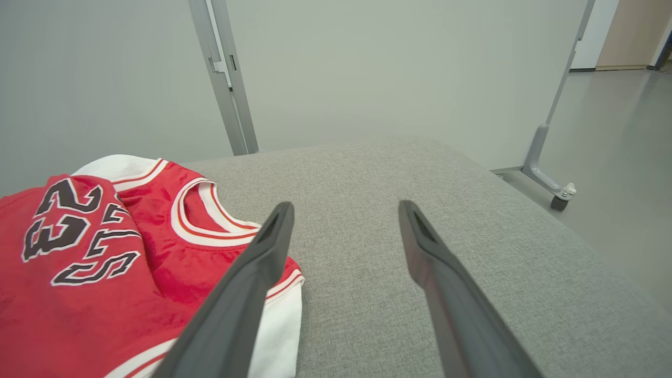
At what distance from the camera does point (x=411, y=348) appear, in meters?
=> 0.180 meters
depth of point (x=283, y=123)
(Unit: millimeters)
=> 751 millimeters
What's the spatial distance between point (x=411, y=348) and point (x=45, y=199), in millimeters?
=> 383 millimeters
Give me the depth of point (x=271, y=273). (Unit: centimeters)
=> 8.2 centimeters
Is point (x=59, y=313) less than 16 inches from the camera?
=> yes
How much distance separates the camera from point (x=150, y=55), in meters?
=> 0.603 meters
